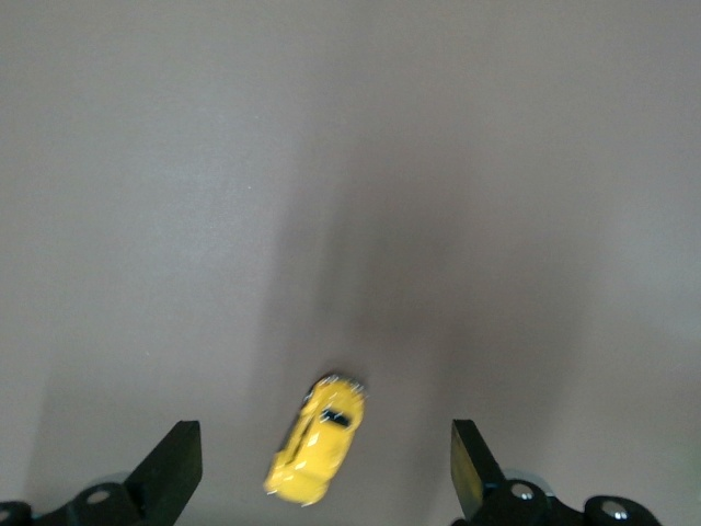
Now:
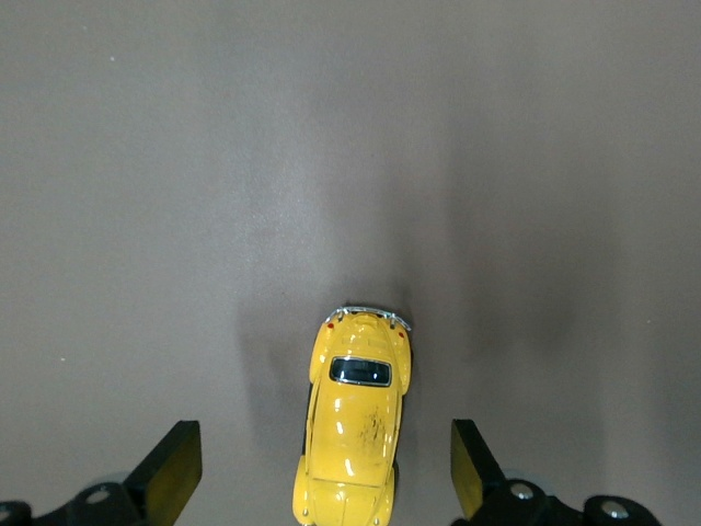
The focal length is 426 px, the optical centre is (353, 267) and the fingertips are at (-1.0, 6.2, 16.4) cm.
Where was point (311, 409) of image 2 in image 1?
[301, 429]
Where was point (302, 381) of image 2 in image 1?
[295, 402]
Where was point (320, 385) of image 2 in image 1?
[311, 420]
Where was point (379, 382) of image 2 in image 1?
[347, 423]
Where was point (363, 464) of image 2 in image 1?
[321, 468]
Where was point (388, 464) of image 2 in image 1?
[336, 469]
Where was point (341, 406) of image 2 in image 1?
[319, 435]
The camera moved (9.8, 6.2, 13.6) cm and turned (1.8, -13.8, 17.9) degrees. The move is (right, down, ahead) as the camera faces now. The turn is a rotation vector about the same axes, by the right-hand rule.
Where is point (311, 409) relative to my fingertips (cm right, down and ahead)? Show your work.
In image 1: (301, 429)
Lens distortion: small
Without the rotation = (301, 429) rotated by (-1.8, 13.8, -17.9) degrees = (459, 439)
Disparity in x = 459 - 311 = 148 px
Pixels from centre = 459 - 353 = 106 px
Depth = (focal length · move right - pixels from centre · move ahead) / disparity = (426 · 9.8 - 106 · 13.6) / 148 = (4174.8 - 1441.6) / 148 = 2733.2 / 148 = 18.5 cm
Right of the camera = (x - centre x) · depth / focal length = (311 - 353) · 18.5 / 426 = -1.8 cm
Down from the camera = (y - centre y) · depth / focal length = (409 - 267) · 18.5 / 426 = 6.2 cm
Offset = (right, down, depth) - fingertips = (-1.8, 6.2, 18.5) - (-1.0, 6.2, 16.4) = (-0.8, 0.0, 2.1) cm
Between the fingers? no
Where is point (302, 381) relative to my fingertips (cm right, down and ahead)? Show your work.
In image 1: (295, 402)
Lens distortion: small
Without the rotation = (295, 402) rotated by (-1.8, 13.8, -17.9) degrees = (444, 413)
Disparity in x = 444 - 302 = 142 px
Pixels from centre = 444 - 353 = 91 px
Depth = (focal length · move right - pixels from centre · move ahead) / disparity = (426 · 9.8 - 91 · 13.6) / 142 = (4174.8 - 1237.6) / 142 = 2937.2 / 142 = 20.7 cm
Right of the camera = (x - centre x) · depth / focal length = (302 - 353) · 20.7 / 426 = -2.5 cm
Down from the camera = (y - centre y) · depth / focal length = (381 - 267) · 20.7 / 426 = 5.5 cm
Offset = (right, down, depth) - fingertips = (-2.5, 5.5, 20.7) - (-1.0, 6.2, 16.4) = (-1.5, -0.7, 4.3) cm
Between the fingers? no
